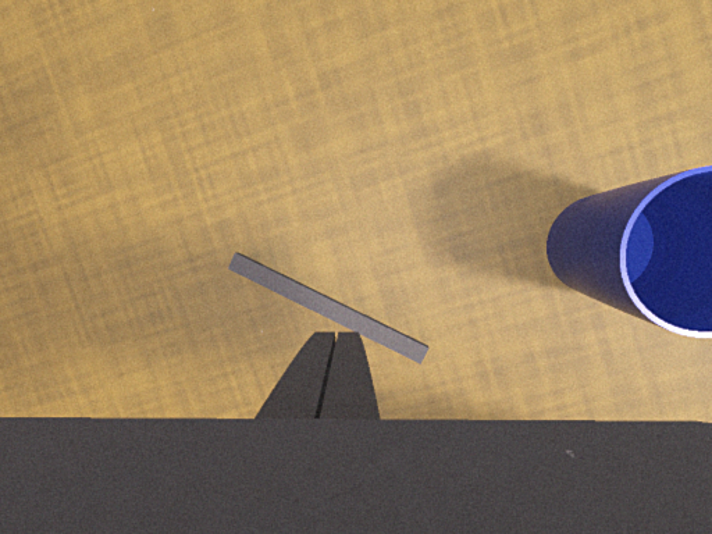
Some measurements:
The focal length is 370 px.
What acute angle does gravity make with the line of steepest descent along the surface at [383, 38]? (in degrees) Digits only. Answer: 90
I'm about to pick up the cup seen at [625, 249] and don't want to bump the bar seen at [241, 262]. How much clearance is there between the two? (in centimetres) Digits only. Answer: 6.3
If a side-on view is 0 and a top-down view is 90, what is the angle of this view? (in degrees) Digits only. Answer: 82
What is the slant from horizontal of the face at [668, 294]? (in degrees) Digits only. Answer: 87
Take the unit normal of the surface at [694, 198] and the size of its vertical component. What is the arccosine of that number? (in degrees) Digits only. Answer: 88
